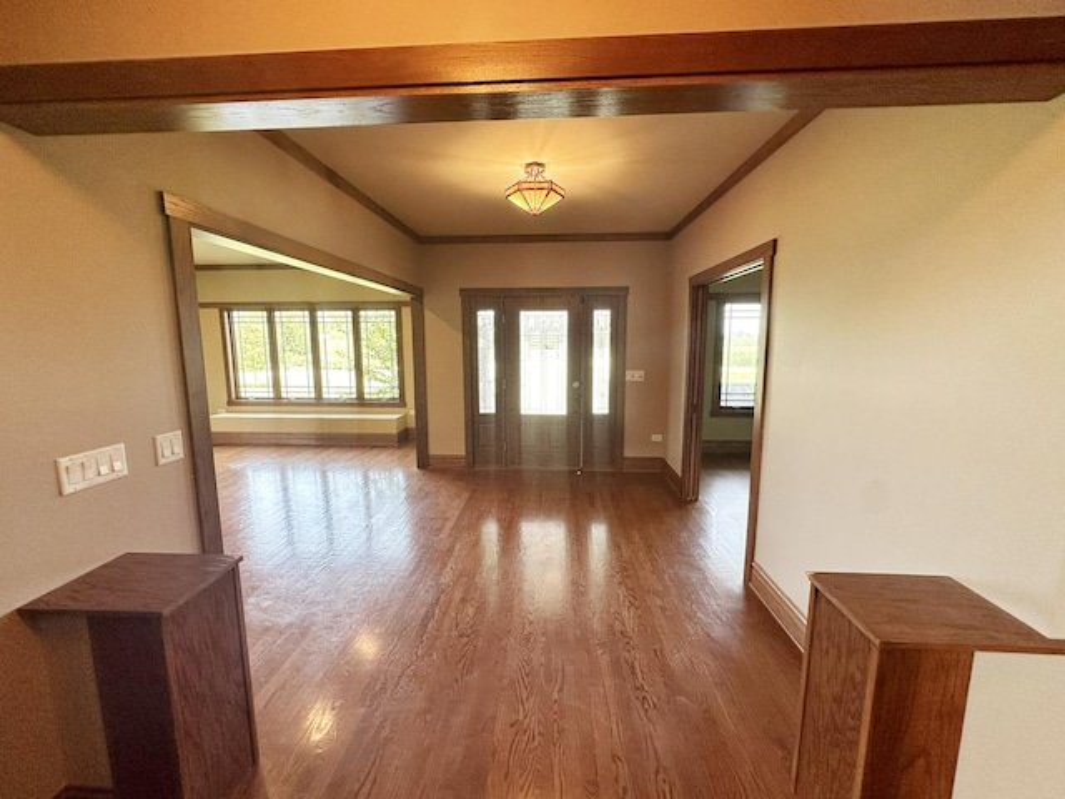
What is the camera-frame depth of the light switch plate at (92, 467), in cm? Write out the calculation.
Edge pixels: (57, 477), (127, 460)
Actual size parallel to the image plane ~ 23.8 cm
Size in pixels = sqrt((127 - 57)**2 + (477 - 460)**2) = 72 px
Focal length ~ 440 px
Distance from the camera = focal length * actual size / size in pixels = 440 * 23.8 / 72 = 145.4 cm
